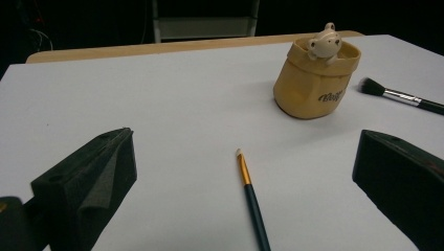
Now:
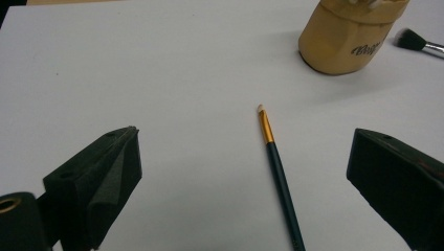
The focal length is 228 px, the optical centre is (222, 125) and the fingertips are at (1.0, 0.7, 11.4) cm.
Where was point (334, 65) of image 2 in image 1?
[305, 110]
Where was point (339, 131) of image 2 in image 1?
[314, 170]
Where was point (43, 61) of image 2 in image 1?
[35, 112]
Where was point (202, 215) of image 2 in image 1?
out of view
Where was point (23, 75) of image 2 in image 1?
[14, 126]
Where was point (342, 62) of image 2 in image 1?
[312, 107]
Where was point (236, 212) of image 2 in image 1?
out of view
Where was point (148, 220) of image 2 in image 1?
out of view
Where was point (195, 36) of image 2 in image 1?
[180, 86]
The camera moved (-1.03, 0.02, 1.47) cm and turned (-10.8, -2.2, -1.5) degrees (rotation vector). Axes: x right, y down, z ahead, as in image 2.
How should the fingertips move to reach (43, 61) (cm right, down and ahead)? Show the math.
Match in image 1: (35, 112)
Lens distortion: small
Corrected for the turn = (35, 112) rotated by (10.8, 2.2, 1.5) degrees = (45, 64)
Disparity in y = 64 - 61 = 3 px, too small to triangulate
Estimated depth ≈ 22.5 cm
Right of the camera ≈ -17.8 cm
Down from the camera ≈ -6.5 cm
From the fingertips = (right, down, depth) - fingertips = (-17.8, -6.5, 22.5) - (1.0, 0.7, 11.4) = (-18.8, -7.2, 11.1) cm
Between the fingers? no
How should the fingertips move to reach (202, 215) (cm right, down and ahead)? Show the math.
Match in image 1: out of view, so can't triangulate
Estimated depth ≈ 14.3 cm
Right of the camera = (x - centre x) * depth / focal length = (202 - 222) * 14.3 / 228 = -1.3 cm
Down from the camera = (y - centre y) * depth / focal length = (215 - 125) * 14.3 / 228 = 5.6 cm
From the fingertips = (right, down, depth) - fingertips = (-1.3, 5.6, 14.3) - (1.0, 0.7, 11.4) = (-2.3, 4.9, 2.9) cm
Between the fingers? no
